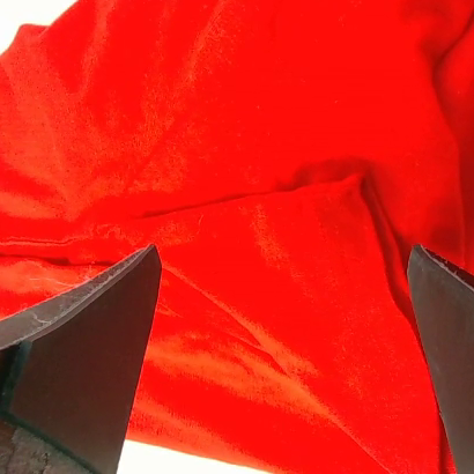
Q: Would the hand remain short of the red cloth at 282,101 following a 3 inches forward move along its axis? (yes/no)
A: No.
